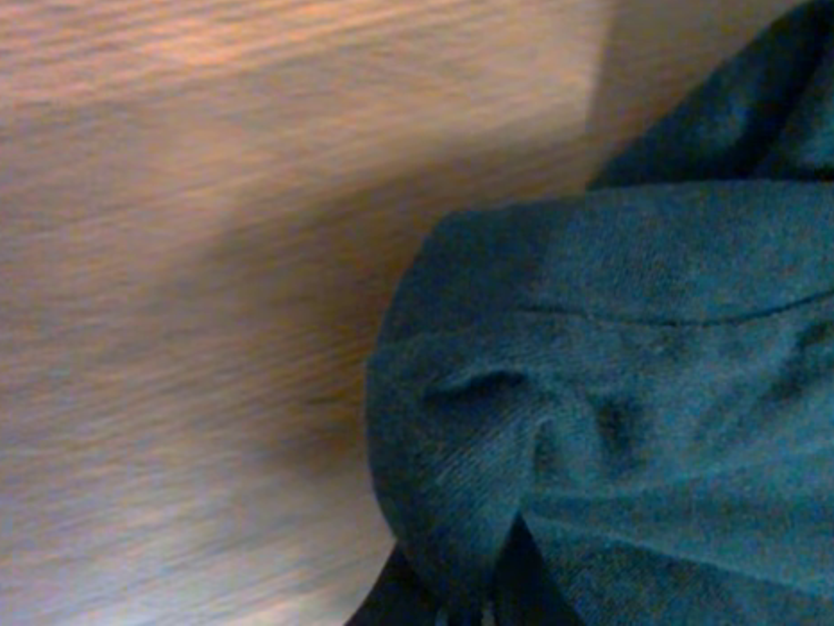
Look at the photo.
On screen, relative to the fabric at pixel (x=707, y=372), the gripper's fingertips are lower.
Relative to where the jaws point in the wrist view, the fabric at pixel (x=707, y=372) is 1.1 cm up.
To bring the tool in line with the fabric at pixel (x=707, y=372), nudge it right.
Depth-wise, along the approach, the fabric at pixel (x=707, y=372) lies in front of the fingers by 2.5 cm.
